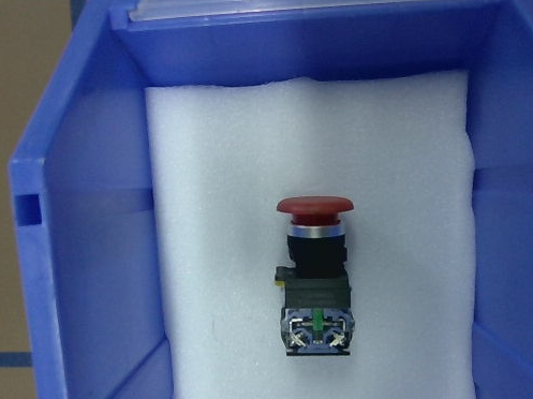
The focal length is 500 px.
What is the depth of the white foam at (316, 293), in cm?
27.5
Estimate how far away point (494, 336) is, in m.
0.246
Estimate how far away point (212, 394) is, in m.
0.281
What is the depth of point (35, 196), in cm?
16.6
